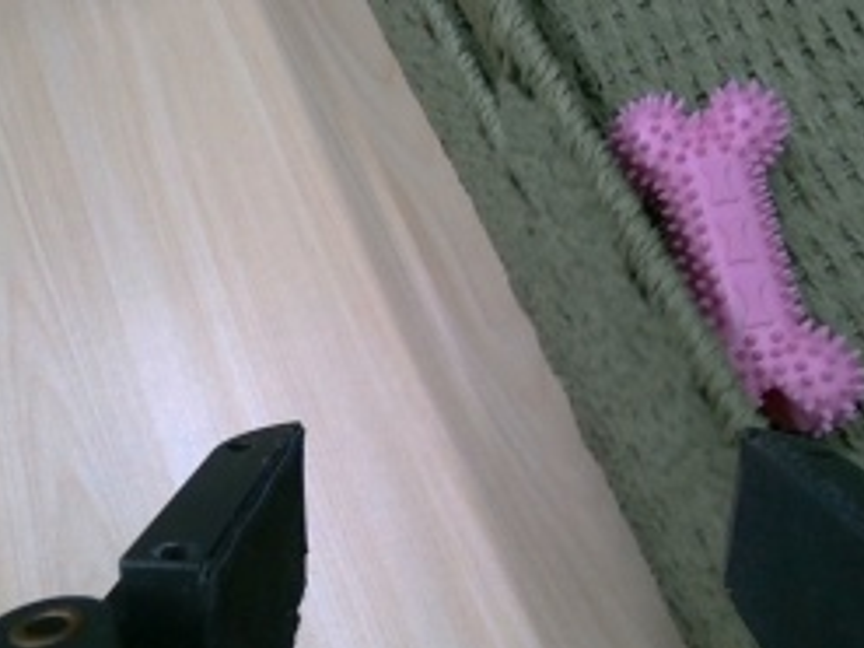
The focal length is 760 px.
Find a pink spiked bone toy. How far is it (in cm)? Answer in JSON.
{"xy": [697, 155], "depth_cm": 23.7}
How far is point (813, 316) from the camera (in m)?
0.249
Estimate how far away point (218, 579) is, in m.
0.069
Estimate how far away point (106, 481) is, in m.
0.268
